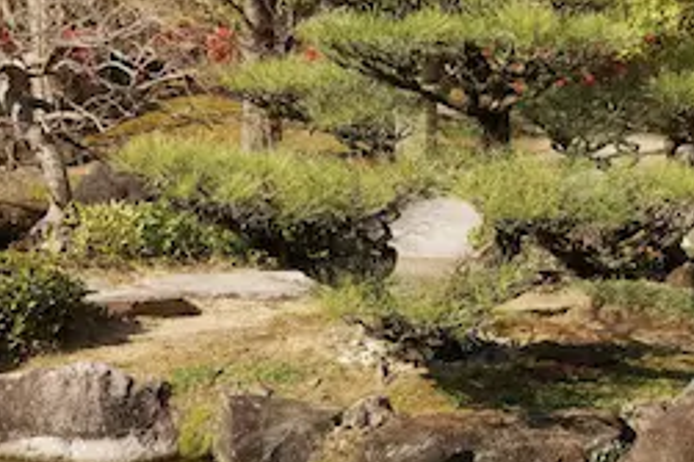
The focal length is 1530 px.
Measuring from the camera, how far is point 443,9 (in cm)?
964

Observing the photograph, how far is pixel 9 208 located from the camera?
15.3m

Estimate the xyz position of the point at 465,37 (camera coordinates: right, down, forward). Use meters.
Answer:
(0.72, -1.17, 9.17)

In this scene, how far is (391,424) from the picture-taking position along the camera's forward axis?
31.7 ft

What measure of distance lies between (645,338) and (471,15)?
3.74 m

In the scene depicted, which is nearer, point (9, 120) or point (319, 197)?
point (319, 197)

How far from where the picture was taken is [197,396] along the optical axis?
34.6 feet

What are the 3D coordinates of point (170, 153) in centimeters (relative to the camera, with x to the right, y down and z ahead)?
(-108, -48, 946)

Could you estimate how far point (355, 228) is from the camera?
9781 millimetres

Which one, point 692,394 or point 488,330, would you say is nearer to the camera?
point 692,394

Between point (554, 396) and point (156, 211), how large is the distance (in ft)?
15.9

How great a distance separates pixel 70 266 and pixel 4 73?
1954mm

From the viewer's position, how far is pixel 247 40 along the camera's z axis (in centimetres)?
1650

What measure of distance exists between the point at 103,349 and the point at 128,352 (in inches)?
9.1

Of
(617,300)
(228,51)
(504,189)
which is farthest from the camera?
(228,51)

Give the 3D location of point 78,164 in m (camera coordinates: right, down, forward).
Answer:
(-3.32, -0.83, 19.21)

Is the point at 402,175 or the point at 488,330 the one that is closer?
the point at 402,175

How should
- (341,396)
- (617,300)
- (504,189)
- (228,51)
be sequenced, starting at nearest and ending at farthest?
(504,189)
(341,396)
(617,300)
(228,51)

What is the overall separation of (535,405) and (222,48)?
9686 millimetres

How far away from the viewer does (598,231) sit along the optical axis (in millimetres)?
9117

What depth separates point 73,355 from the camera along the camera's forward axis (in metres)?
11.4

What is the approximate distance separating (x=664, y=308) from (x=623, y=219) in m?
3.74

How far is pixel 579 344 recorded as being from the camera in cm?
1165
